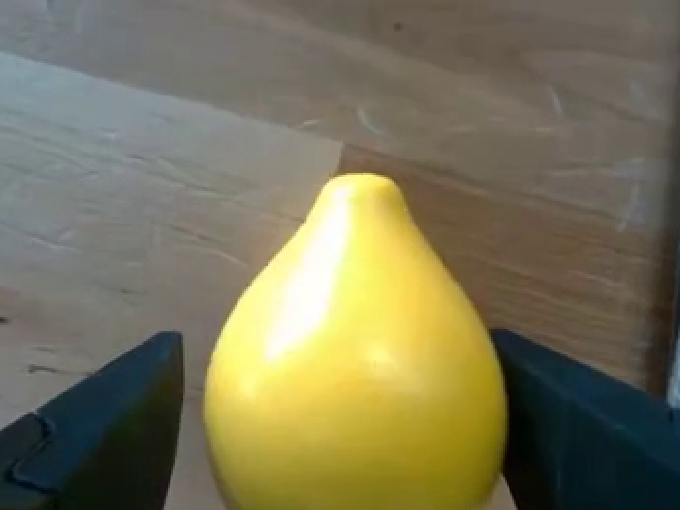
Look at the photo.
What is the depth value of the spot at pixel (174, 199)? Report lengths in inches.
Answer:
4.3 in
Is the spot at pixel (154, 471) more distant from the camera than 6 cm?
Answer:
yes
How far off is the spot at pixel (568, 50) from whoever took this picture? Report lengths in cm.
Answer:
9.7 cm
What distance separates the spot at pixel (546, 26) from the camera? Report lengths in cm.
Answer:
9.6 cm
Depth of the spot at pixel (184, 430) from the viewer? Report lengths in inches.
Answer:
4.8 in
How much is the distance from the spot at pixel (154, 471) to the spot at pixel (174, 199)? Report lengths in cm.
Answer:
4.6 cm
